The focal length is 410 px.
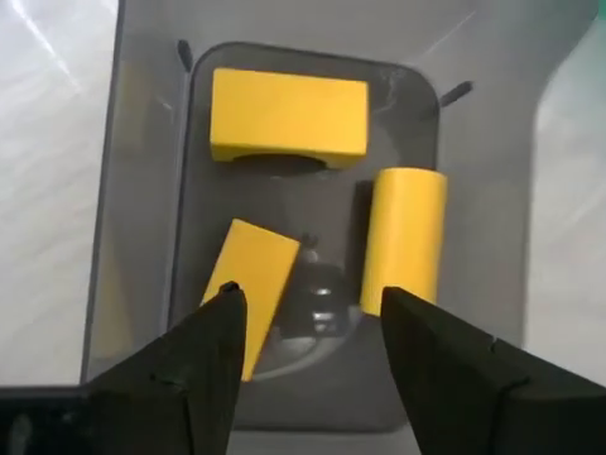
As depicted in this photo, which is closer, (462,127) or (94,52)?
(94,52)

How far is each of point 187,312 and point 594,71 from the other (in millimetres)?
239

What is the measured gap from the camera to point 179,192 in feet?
0.580

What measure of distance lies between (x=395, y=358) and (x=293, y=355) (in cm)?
9.4

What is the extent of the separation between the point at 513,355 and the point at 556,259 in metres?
0.169

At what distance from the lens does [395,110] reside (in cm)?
19.8

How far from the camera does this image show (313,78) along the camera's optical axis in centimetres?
15.6

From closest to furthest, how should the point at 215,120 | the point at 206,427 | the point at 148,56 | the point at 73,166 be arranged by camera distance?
the point at 206,427 < the point at 148,56 < the point at 215,120 < the point at 73,166

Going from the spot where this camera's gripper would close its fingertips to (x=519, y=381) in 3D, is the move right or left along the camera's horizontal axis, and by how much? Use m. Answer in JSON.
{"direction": "right", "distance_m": 0.028}

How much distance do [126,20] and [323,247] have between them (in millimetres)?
119

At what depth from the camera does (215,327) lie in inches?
3.04

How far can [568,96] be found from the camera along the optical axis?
21.8 centimetres

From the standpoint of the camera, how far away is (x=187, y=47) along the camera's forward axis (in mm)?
171

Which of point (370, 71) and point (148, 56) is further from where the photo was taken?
point (370, 71)

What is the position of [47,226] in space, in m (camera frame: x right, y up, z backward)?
(-0.110, 0.000, -0.169)

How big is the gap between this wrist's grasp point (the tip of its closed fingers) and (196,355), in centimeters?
4.9

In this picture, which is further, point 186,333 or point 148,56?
point 148,56

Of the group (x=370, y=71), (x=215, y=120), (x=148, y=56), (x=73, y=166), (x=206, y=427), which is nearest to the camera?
(x=206, y=427)

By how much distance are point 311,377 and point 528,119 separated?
16.7 cm

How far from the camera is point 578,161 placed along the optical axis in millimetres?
217

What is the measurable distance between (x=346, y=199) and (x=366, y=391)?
0.290ft

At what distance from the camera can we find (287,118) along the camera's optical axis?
0.500 feet

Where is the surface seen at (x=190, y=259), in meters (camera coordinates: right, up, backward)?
(-0.050, -0.014, -0.176)

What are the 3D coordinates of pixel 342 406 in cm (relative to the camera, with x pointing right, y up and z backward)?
(1.8, -8.1, -18.5)

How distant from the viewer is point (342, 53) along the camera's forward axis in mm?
196

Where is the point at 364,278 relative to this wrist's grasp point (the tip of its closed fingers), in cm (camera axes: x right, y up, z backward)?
(2.2, -0.1, -6.3)

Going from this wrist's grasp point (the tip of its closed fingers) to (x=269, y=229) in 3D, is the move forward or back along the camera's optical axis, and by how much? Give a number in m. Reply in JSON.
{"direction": "forward", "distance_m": 0.073}
